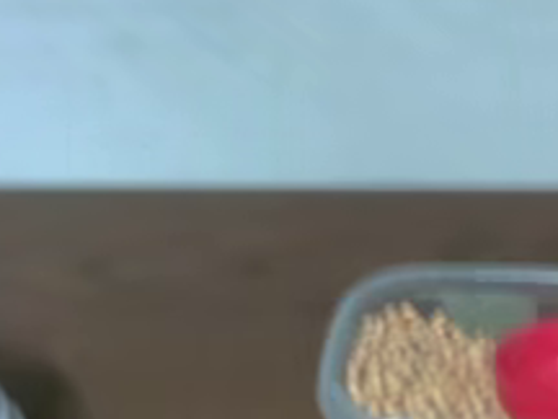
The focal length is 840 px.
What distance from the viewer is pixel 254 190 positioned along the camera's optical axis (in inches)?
26.16

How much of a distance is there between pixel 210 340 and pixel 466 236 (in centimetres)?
18.5

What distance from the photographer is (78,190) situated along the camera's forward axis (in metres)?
0.694

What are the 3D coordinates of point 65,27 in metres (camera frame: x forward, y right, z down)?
(0.628, -0.139, -0.125)

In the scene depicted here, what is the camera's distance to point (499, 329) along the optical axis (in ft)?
1.339

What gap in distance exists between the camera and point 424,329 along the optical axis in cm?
40.9

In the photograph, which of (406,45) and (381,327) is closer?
(381,327)

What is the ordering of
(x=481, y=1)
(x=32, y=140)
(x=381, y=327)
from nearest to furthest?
(x=381, y=327)
(x=481, y=1)
(x=32, y=140)

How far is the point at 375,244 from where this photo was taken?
22.77 inches

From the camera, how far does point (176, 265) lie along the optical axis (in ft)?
1.923

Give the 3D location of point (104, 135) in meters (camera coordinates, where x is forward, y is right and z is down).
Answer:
(0.666, -0.121, -0.054)

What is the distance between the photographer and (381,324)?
0.407 metres

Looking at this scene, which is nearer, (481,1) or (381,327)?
(381,327)

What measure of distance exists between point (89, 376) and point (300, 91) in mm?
243

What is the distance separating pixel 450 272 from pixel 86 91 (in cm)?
33.9

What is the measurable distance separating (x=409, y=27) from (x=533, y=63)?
9.1 centimetres

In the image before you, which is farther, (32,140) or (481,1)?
(32,140)

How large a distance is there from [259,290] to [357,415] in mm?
214

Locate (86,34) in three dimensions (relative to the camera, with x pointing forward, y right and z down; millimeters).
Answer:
(627, -126, -120)

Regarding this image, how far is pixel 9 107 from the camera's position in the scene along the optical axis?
2.196 ft

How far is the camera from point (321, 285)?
0.544m

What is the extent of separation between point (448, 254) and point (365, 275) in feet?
0.191

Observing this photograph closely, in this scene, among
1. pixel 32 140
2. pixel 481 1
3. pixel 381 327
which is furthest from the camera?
pixel 32 140
